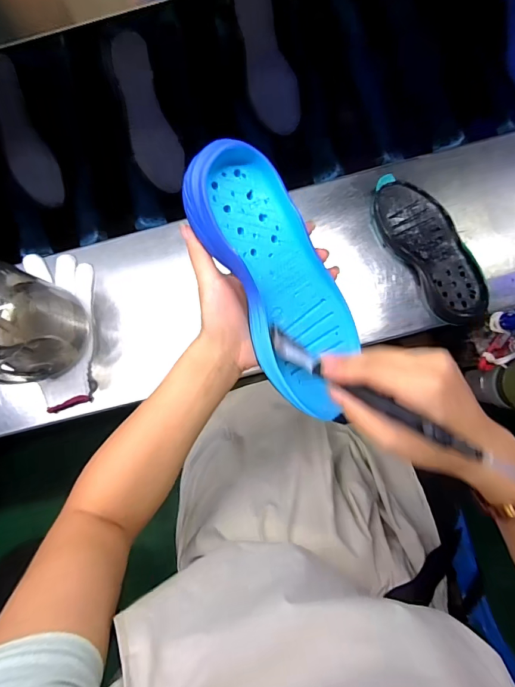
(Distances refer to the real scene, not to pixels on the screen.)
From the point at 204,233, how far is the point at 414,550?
14.89 inches

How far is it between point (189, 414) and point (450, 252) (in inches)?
15.92

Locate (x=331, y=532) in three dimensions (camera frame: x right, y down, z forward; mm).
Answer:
(71, 180, 381)

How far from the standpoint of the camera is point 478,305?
20.17 inches

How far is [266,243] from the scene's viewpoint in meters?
0.326

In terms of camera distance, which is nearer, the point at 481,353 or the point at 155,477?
the point at 155,477

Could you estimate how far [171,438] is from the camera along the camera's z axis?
333mm

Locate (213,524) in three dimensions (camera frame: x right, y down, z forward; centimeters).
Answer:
(-4.6, 19.0, 42.0)

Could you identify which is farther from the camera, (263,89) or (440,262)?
(263,89)

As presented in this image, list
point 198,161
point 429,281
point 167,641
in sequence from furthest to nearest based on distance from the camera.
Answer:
1. point 429,281
2. point 198,161
3. point 167,641

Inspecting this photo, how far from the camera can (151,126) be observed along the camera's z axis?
58.3 centimetres

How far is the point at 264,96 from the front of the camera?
0.597 meters

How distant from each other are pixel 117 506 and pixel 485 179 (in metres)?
0.599

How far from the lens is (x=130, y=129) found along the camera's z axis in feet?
1.910

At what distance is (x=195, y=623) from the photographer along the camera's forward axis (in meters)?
0.224

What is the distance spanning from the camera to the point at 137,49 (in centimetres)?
55.6

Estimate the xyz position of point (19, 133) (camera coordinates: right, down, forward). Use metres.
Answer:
(-0.339, -0.300, 0.571)

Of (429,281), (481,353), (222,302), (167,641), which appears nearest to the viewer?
(167,641)

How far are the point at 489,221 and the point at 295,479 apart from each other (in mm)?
430

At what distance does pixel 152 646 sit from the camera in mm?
210

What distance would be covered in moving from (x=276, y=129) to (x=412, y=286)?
31.7cm

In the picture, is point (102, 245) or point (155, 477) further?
point (102, 245)

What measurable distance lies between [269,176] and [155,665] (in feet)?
1.037
